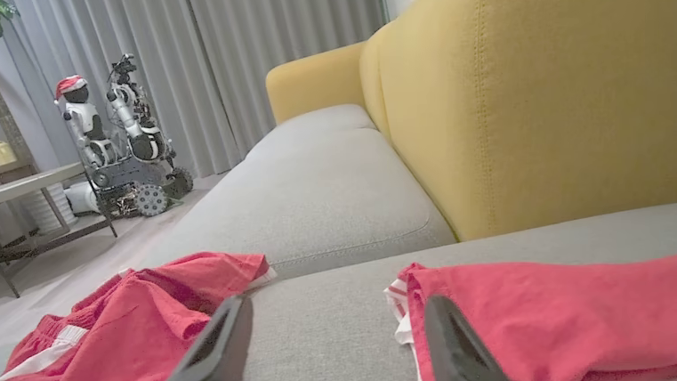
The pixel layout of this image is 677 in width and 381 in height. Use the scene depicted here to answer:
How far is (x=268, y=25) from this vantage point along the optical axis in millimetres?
3664

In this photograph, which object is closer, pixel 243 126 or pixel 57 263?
pixel 57 263

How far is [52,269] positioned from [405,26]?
2158 millimetres

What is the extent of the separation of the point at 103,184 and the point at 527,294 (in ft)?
10.780

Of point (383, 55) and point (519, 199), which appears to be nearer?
point (519, 199)

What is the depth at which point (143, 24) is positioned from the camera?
364.6 cm

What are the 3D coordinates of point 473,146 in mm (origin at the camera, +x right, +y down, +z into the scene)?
(174, -55, 589)

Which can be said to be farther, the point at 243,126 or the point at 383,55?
the point at 243,126

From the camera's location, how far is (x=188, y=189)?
330.1cm

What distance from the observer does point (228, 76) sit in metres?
3.741

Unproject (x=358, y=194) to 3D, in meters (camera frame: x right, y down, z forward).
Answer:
(0.035, 0.009, 0.786)

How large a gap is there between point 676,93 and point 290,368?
0.546 metres

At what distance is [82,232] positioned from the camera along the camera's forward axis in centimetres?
247.0

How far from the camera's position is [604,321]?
21.6 centimetres

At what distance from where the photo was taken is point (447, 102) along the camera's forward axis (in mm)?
634

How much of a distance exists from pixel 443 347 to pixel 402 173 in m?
0.867

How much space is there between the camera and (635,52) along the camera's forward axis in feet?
1.720
